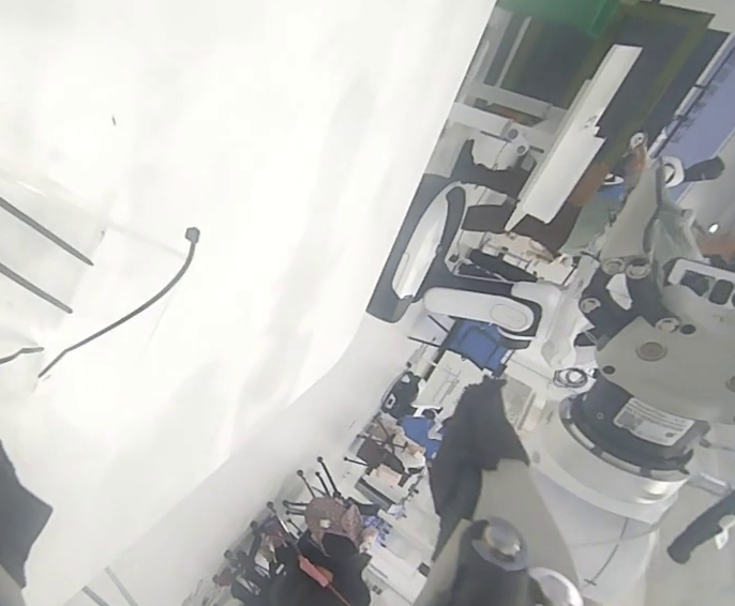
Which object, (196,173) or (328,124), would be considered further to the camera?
(328,124)

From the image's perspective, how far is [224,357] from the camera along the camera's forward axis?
335mm

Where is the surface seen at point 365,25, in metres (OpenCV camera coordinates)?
(-0.008, -0.154, 0.308)

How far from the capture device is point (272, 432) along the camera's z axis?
115.97 inches

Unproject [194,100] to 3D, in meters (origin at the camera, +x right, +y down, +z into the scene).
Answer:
(-0.075, -0.085, 0.204)

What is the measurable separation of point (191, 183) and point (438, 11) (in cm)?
24.9

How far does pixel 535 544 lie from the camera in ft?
0.296

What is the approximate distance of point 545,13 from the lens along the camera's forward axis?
2190 mm

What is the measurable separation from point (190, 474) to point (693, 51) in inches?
118.71

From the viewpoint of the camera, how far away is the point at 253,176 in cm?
26.9

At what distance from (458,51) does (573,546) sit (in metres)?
0.384

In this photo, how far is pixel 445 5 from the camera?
39.4 cm

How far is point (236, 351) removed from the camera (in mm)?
348

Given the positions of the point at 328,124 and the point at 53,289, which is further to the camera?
the point at 328,124

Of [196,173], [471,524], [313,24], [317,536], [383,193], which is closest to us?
[471,524]

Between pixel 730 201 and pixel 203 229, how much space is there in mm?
8231

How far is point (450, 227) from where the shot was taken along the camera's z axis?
2.554 m
